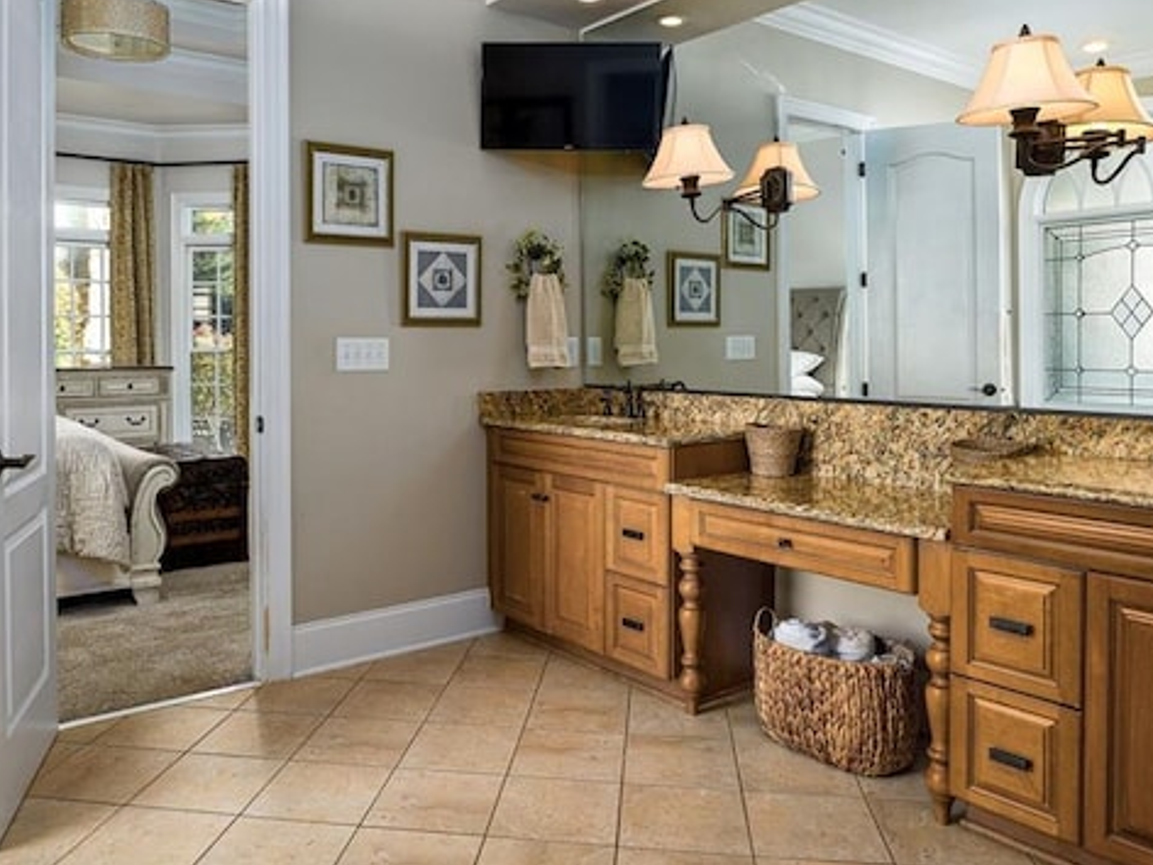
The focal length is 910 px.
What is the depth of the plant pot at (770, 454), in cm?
294.1
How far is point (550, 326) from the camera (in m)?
3.738
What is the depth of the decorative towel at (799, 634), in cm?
263.1
